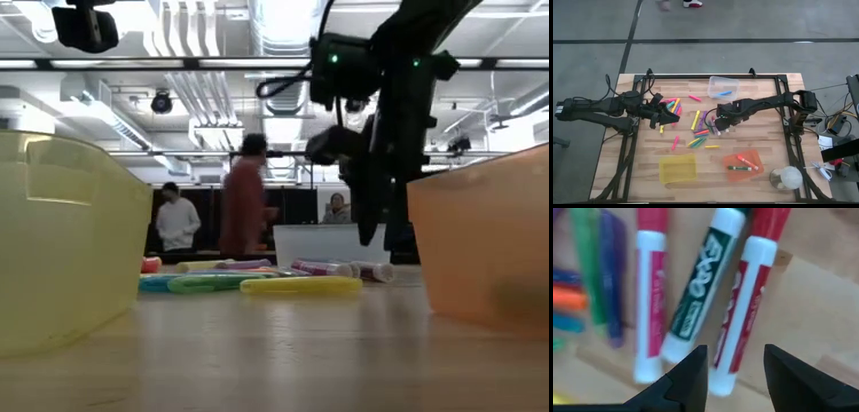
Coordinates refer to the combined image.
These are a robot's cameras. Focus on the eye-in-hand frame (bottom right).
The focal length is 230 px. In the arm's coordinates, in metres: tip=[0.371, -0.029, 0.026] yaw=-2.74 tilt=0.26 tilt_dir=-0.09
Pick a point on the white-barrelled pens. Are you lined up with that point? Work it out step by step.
White-barrelled pens: at (737, 327)
Where the gripper would land: (747, 337)
Offset right in the image ≈ -0.006 m
Offset up in the image ≈ 0.006 m
Image right, in the arm's axes = (cos(yaw), sin(yaw)) = (cos(-2.74), sin(-2.74)) = (-0.920, -0.391)
Image up, in the arm's axes = (-sin(yaw), cos(yaw)) = (0.391, -0.920)
Move = offset right · image right + offset up · image up = -0.006 · (-0.920, -0.391) + 0.006 · (0.391, -0.920) = (0.008, -0.003) m
Goal = tip + move = (0.371, -0.029) + (0.008, -0.003) = (0.379, -0.032) m
Length of the move = √(0.008² + (-0.003)²) = 0.009 m
Lined up (within 0.02 m)? 0.009 < 0.02, so yes
